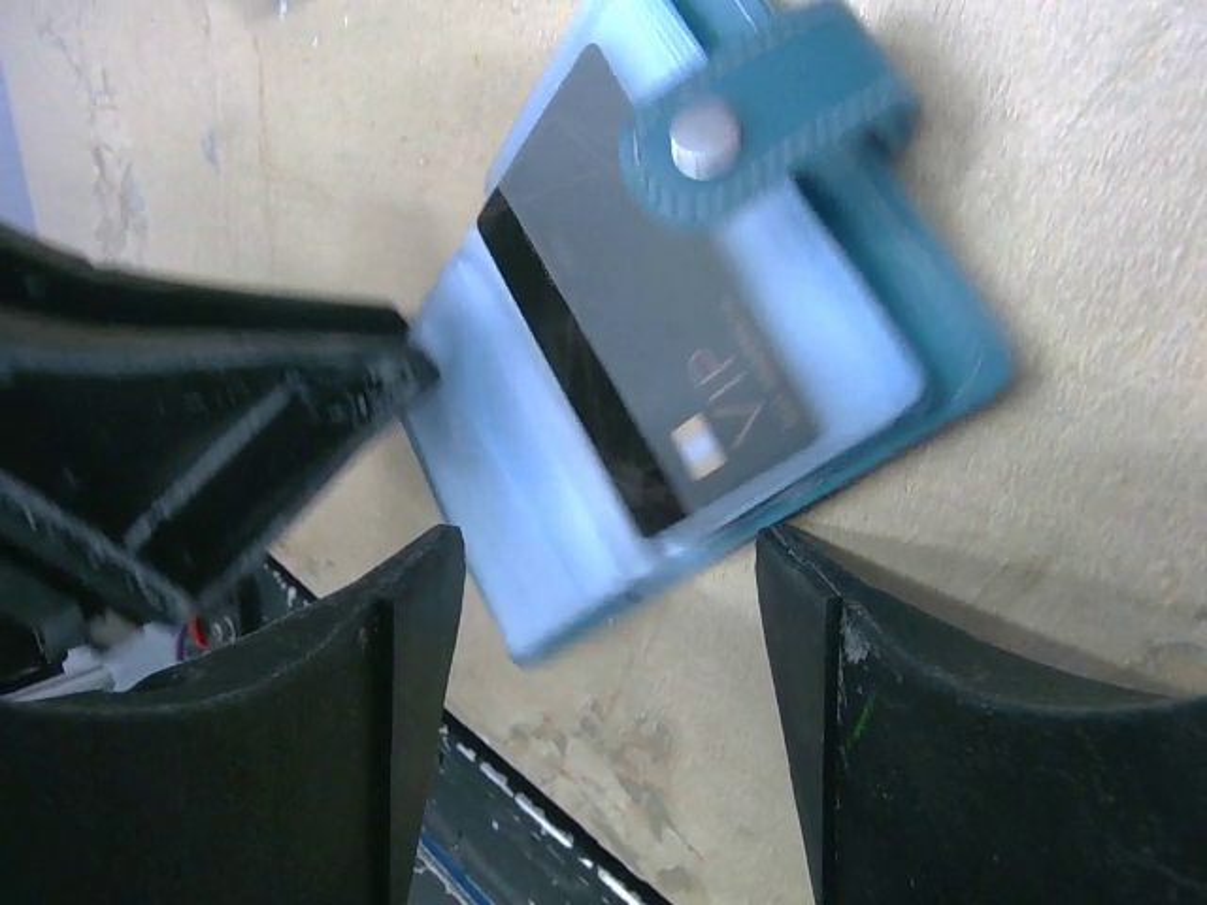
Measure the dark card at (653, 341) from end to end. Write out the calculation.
True size: about 8.4 cm
Edges: (535, 127), (734, 488)
Size in the image = sqrt((734 - 535)^2 + (488 - 127)^2) = 412 px
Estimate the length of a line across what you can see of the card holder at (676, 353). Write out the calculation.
True size: about 10.0 cm
Edges: (545, 76), (790, 514)
Size in the image = sqrt((790 - 545)^2 + (514 - 76)^2) = 502 px
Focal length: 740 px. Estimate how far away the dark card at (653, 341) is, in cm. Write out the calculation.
Depth = focal length * true size / size in the image = 740 * 8.4 / 412 = 15.1 cm
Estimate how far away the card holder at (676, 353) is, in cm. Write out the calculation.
Depth = focal length * true size / size in the image = 740 * 10.0 / 502 = 14.7 cm
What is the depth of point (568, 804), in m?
0.23
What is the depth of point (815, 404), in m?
0.12
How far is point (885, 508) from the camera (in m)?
0.13
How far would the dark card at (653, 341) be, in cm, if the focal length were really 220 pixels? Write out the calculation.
Depth = focal length * true size / size in the image = 220 * 8.4 / 412 = 4.5 cm
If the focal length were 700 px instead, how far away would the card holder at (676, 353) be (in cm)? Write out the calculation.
Depth = focal length * true size / size in the image = 700 * 10.0 / 502 = 13.9 cm
